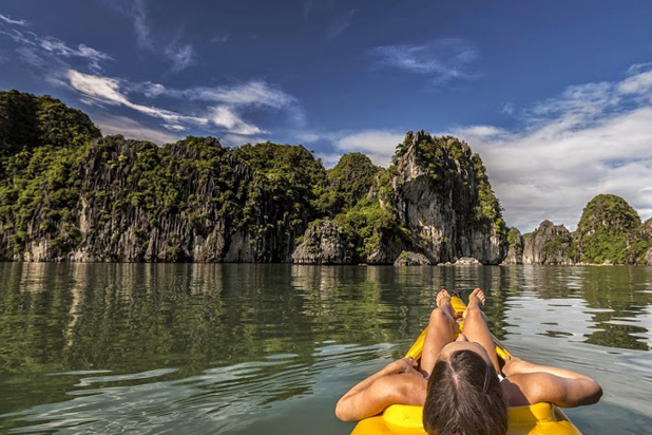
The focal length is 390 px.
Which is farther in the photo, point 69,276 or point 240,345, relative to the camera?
point 69,276

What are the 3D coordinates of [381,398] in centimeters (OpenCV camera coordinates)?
(40, 127, 275)

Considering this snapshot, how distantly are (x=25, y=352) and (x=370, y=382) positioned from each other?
6.37 m

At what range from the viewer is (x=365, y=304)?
1330cm

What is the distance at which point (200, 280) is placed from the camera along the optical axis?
2467 cm

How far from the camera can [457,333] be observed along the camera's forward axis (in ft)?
16.8

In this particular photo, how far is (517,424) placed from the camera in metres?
2.31

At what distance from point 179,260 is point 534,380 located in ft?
261

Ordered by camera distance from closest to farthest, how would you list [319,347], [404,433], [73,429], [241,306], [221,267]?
[404,433] < [73,429] < [319,347] < [241,306] < [221,267]

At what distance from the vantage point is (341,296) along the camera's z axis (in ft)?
52.7

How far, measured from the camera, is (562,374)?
9.44 feet

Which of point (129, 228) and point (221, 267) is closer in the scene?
point (221, 267)

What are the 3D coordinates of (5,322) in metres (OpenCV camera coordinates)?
(-7.11, 2.35, 9.33)

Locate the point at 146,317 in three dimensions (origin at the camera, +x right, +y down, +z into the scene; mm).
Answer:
(-4508, 2527, 10314)

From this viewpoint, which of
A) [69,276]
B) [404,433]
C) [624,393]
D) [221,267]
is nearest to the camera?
[404,433]

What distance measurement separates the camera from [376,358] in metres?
6.19

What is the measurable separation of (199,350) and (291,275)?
26.1 metres

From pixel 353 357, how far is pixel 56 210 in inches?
3546

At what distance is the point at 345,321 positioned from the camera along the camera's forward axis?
9757 millimetres

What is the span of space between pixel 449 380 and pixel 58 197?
94473mm

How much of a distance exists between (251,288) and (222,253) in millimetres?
61942

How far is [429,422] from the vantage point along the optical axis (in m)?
2.11

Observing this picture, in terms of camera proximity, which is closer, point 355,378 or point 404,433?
point 404,433
